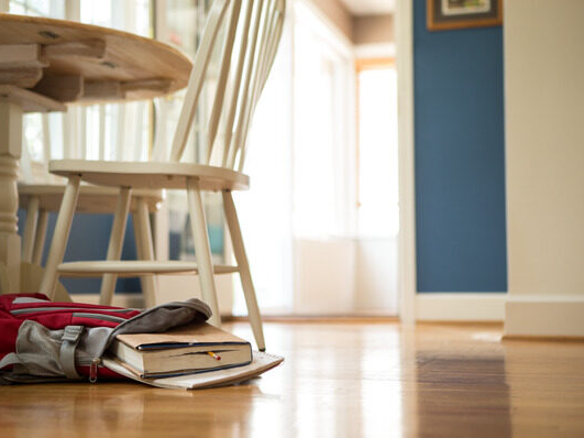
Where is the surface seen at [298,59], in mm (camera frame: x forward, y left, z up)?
(5989, -46, 1101)

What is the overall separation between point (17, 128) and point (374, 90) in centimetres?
547

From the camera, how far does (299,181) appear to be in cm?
602

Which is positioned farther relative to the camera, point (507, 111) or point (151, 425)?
point (507, 111)

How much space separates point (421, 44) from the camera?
4202 mm

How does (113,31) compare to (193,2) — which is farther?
(193,2)

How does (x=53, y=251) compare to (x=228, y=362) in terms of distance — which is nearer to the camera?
(x=228, y=362)

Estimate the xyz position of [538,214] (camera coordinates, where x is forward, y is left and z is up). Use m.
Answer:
(2.83, -0.81, 0.02)

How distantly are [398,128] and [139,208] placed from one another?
1837 mm

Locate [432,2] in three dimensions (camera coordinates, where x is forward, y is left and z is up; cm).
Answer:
(419, -68, 105)

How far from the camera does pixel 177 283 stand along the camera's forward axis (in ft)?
12.8

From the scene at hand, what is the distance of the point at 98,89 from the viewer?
2.44m

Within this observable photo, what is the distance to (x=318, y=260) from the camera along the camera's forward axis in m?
6.13

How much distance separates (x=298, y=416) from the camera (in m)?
1.17

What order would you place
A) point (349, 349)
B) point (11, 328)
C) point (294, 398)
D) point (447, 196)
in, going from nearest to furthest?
1. point (294, 398)
2. point (11, 328)
3. point (349, 349)
4. point (447, 196)

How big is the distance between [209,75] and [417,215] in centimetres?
126

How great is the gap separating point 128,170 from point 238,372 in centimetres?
60

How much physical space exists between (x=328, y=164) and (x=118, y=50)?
481cm

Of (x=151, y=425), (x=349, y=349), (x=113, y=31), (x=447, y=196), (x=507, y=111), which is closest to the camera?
(x=151, y=425)

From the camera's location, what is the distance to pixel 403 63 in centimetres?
422

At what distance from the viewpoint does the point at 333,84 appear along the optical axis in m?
7.11

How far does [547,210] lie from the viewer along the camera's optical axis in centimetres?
283

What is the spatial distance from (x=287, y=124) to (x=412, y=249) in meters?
1.73
